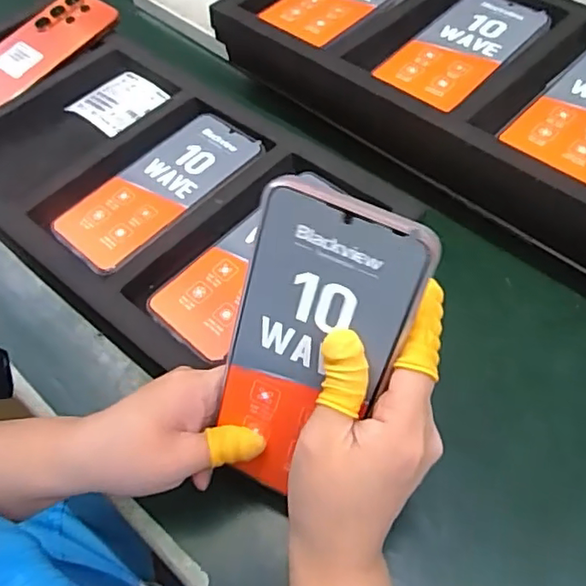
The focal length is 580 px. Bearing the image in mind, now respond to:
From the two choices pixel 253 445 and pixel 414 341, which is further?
pixel 253 445

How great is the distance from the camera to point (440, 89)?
447 millimetres

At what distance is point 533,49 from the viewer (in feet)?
1.54

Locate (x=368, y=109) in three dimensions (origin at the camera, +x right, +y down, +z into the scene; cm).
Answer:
(5.8, -14.0, 44.8)

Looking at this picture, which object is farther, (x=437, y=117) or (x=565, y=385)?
(x=437, y=117)

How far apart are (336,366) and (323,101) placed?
0.28 meters

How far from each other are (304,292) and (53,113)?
1.319ft

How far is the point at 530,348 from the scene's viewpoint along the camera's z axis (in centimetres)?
39.4

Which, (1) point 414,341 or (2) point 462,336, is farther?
(2) point 462,336

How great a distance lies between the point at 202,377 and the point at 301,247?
0.336 feet

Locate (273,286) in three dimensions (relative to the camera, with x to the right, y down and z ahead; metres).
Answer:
(-0.009, -0.003, 0.274)

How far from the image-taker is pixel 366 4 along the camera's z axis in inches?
20.47

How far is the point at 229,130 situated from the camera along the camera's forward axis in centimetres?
50.3

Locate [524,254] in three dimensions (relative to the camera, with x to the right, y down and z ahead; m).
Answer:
(0.174, -0.029, 0.439)

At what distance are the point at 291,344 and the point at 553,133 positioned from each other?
27.0 cm

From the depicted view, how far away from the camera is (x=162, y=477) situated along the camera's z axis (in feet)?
0.98

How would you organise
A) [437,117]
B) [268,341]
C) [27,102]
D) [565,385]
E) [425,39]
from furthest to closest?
[27,102]
[425,39]
[437,117]
[565,385]
[268,341]

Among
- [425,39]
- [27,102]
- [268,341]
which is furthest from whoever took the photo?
[27,102]

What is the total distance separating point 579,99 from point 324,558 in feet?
1.24

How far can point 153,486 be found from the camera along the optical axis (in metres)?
0.30

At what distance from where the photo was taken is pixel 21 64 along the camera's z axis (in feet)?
1.88

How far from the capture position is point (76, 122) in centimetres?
54.3

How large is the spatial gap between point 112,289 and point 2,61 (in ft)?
1.04
